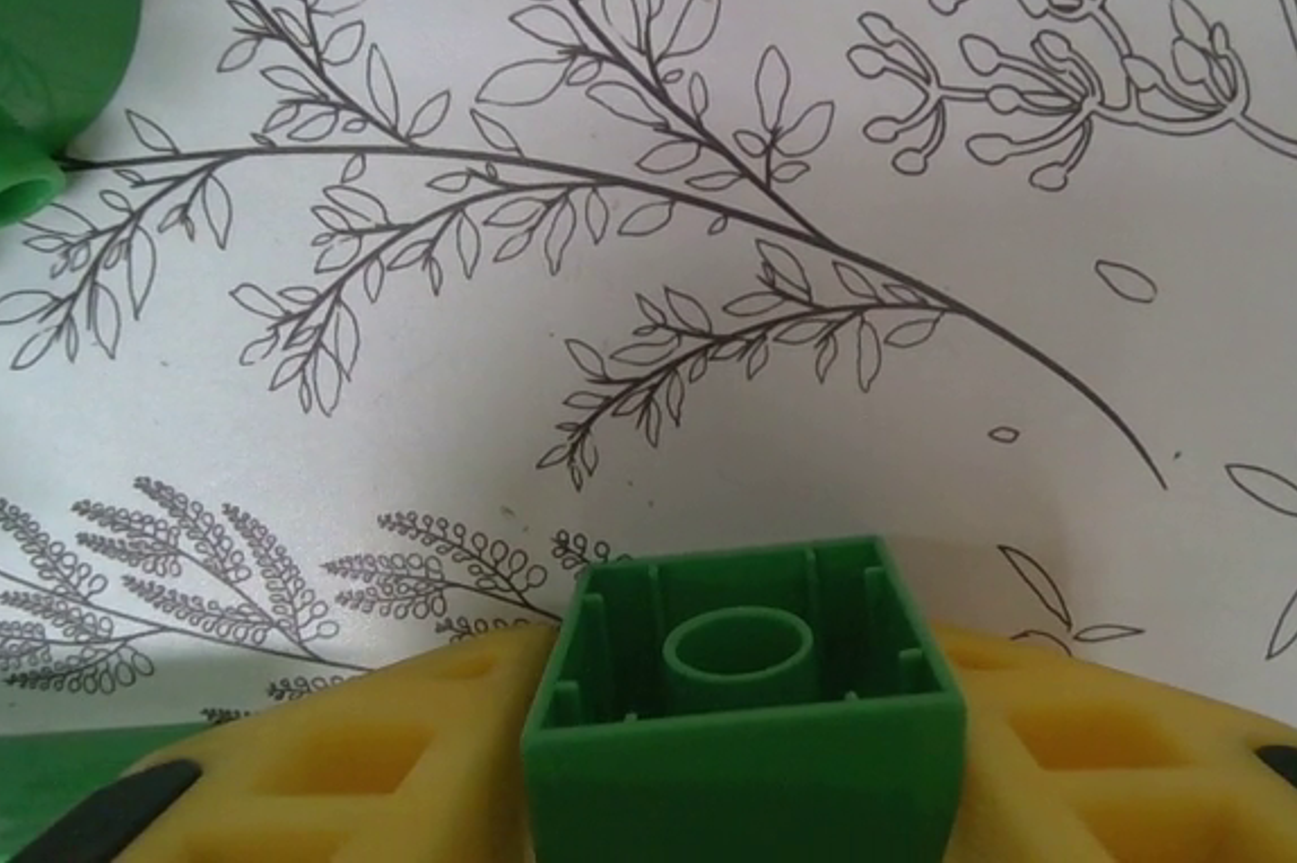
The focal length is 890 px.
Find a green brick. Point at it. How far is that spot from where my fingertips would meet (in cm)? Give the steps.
Where the fingertips would meet: at (722, 656), depth ≈ 9.3 cm
Green brick: at (742, 654), depth ≈ 8.4 cm
Forward = object depth - fingertip depth = 8.4 - 9.3 = -0.9 cm
Right of the fingertips ≈ 0.2 cm
Down from the fingertips ≈ -0.4 cm
Total distance = √(forward² + right² + down²) = √((-0.9)² + 0.2² + (-0.4)²) = 1.0 cm
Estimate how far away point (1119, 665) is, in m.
0.09
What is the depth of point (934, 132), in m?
0.09
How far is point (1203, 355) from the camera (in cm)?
9.0
